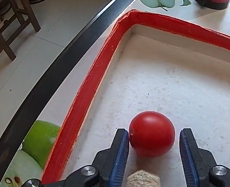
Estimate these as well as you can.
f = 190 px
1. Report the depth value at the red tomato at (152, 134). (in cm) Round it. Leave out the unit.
12
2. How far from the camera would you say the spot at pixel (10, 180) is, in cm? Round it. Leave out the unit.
13
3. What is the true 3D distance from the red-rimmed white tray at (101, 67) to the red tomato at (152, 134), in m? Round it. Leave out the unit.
0.07
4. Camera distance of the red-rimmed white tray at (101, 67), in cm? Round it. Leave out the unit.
15
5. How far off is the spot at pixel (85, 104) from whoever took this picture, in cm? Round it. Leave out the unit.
14
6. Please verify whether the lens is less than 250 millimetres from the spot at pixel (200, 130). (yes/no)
yes
